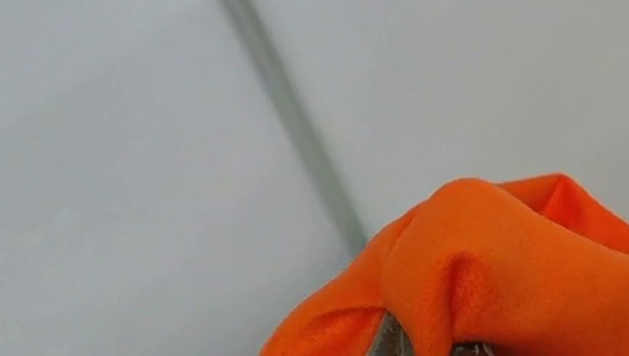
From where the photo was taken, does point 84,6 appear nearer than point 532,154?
No

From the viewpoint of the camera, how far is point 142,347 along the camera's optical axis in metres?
0.858

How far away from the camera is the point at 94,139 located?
31.15 inches

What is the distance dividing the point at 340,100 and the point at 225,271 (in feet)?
0.963

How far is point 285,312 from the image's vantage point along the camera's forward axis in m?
1.010

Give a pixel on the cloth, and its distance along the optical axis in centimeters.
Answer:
(544, 290), 11.2 centimeters

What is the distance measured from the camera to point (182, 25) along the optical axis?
0.842 m

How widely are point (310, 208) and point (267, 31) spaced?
278 millimetres

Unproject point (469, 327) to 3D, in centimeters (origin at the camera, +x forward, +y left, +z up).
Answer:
(11.1, -2.8, -2.7)

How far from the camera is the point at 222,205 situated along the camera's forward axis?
0.911 meters

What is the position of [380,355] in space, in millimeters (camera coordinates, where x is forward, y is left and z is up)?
(107, -11, -31)

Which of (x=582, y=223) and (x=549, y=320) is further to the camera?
(x=582, y=223)

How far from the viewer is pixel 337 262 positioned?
3.512ft

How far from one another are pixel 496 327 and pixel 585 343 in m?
0.020

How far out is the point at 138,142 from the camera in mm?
826

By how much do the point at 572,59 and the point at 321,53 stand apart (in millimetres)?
353

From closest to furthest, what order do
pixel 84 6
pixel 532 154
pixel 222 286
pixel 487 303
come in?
pixel 487 303 → pixel 532 154 → pixel 84 6 → pixel 222 286

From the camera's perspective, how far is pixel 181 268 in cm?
88.2
